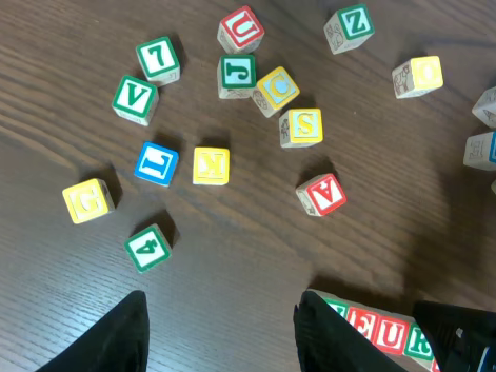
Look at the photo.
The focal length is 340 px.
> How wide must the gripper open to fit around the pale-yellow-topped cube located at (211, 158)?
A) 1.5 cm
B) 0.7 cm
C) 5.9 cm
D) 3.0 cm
D) 3.0 cm
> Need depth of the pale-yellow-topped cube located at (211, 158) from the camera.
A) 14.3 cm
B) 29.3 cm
B) 29.3 cm
